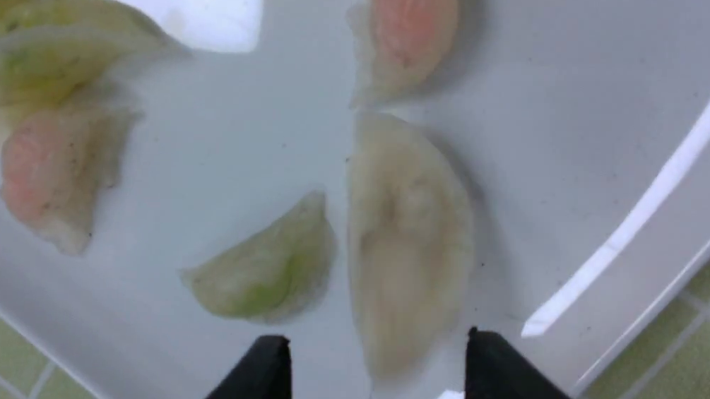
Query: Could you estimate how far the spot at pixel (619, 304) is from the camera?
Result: approximately 15.7 cm
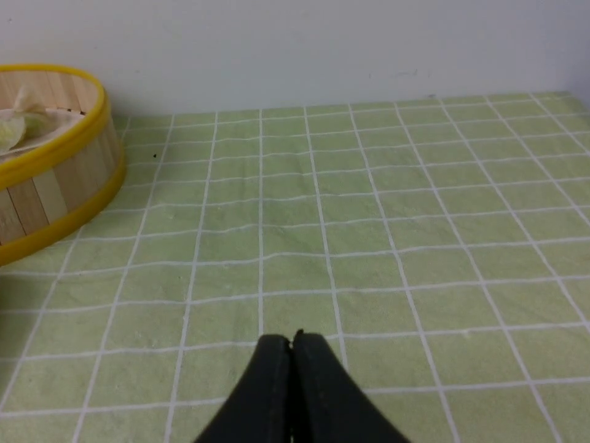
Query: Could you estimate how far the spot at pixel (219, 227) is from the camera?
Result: approximately 41.7 cm
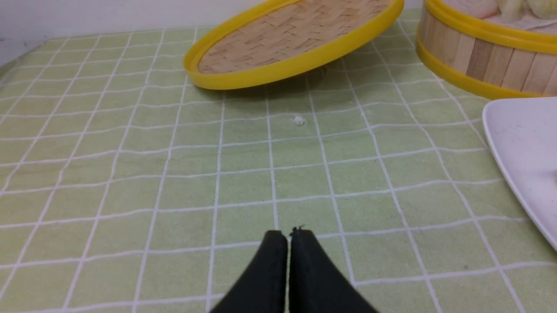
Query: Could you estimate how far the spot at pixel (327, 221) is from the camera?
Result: approximately 29.5 cm
